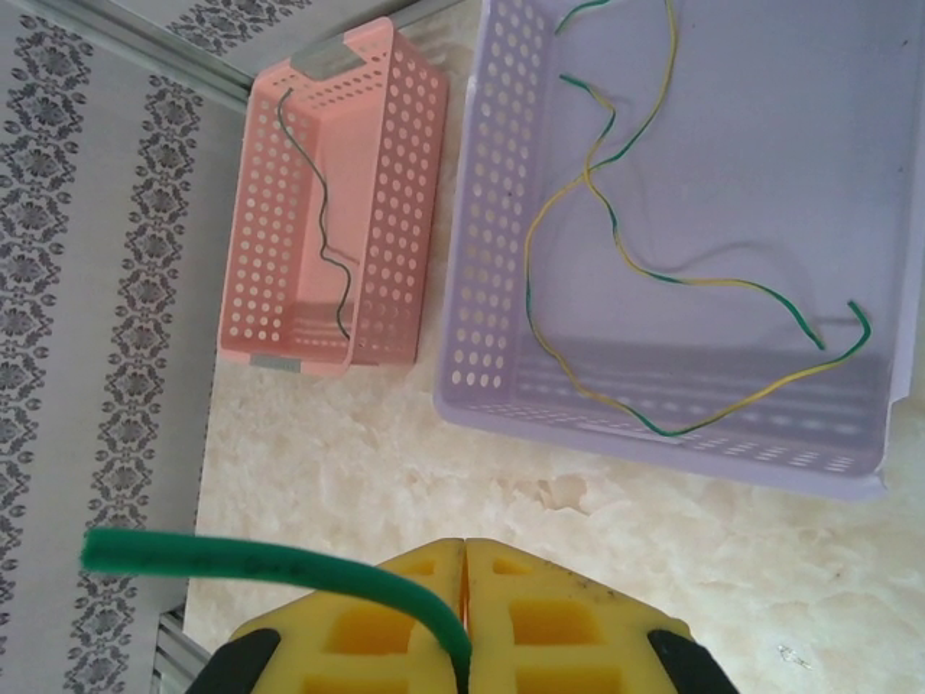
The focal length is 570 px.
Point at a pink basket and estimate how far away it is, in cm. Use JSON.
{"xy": [405, 203], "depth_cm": 48.3}
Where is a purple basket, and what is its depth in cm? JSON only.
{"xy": [484, 246], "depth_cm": 40.8}
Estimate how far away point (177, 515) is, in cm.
76.7
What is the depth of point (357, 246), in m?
0.577
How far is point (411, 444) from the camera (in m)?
0.505
